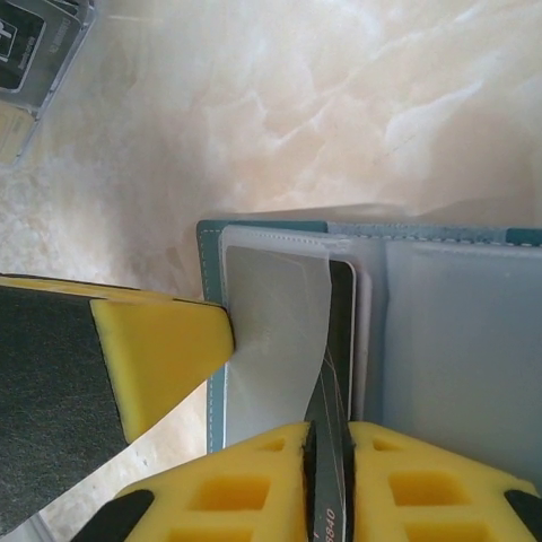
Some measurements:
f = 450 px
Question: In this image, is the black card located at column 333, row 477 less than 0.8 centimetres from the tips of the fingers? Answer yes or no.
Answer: No.

